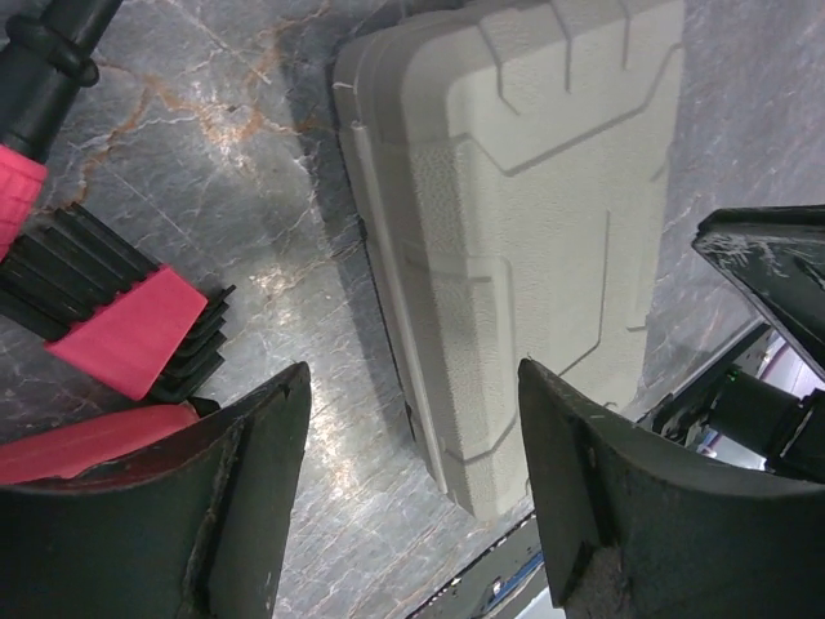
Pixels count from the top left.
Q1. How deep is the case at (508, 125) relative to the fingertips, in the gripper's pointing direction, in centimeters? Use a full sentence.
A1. In the gripper's forward direction, the gap from the tips to the case at (508, 125) measures 4.3 cm.

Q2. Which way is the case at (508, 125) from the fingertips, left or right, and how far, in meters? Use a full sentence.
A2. Taken left-right from the claw, the case at (508, 125) is located 0.026 m right.

